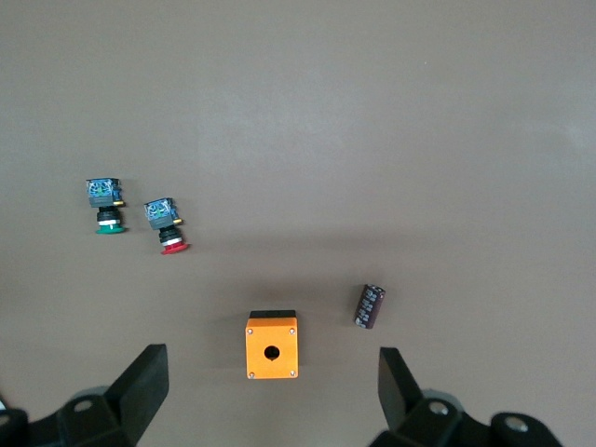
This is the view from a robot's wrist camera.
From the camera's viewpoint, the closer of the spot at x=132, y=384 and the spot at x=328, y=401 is the spot at x=132, y=384.
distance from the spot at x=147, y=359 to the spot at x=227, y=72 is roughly 18.2 inches
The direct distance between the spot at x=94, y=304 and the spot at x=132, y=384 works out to 20.1 inches.
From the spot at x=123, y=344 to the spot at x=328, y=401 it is 13.4 inches.
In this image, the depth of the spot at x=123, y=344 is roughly 22.1 inches.
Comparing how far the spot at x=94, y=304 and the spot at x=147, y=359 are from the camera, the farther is the spot at x=94, y=304.
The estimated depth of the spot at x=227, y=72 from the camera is 20.0 inches.
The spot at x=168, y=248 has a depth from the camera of 20.2 inches.
